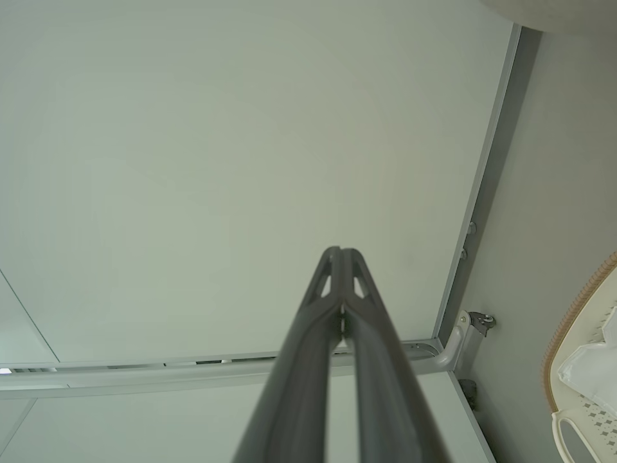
**How far would I have to move to get from the surface at (x=95, y=303) to the surface at (x=230, y=323) in a straight line (inches)? Roughly is fine.**
roughly 13 inches

**How far would I have to move to get from the surface at (x=423, y=101) to the surface at (x=169, y=107) in a straight line (inches)? Roughly is fine.**
roughly 20 inches

**How far would I have to move to get from the surface at (x=388, y=33) to the surface at (x=562, y=197) in a straight line (inches)? Roughly is fine.**
roughly 18 inches

